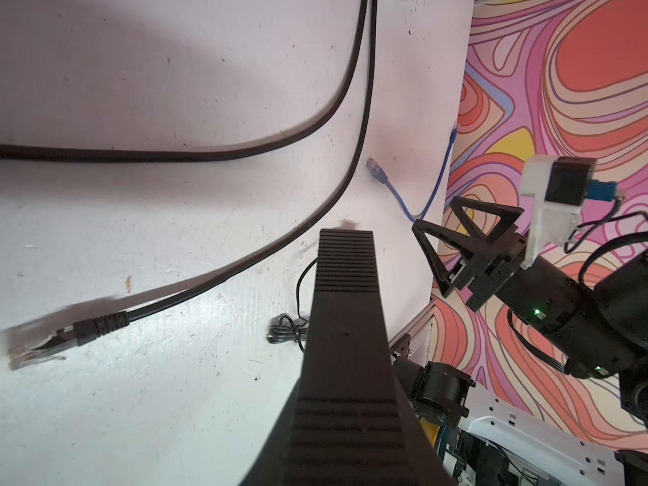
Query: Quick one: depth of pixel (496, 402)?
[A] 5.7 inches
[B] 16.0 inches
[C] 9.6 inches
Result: [B]
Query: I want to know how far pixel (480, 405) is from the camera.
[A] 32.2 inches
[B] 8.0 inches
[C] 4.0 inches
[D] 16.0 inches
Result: [D]
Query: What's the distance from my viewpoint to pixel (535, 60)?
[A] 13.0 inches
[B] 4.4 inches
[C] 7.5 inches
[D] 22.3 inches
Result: [D]
